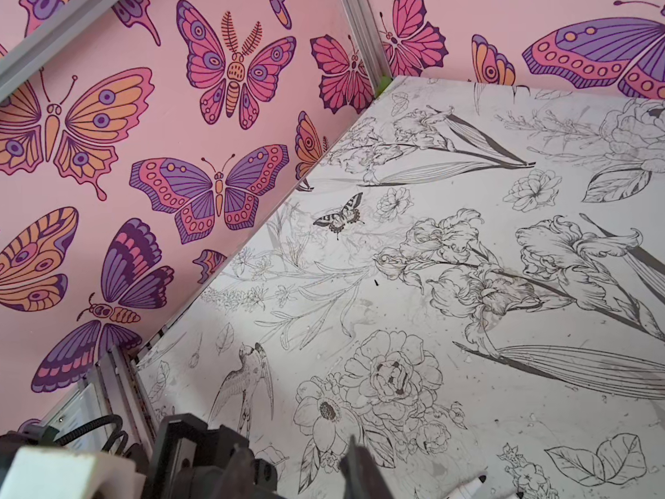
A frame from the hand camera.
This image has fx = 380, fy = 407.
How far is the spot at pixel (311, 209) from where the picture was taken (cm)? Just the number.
65.0

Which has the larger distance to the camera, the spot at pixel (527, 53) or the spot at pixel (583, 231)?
spot at pixel (527, 53)

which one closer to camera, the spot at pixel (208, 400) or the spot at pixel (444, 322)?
spot at pixel (444, 322)

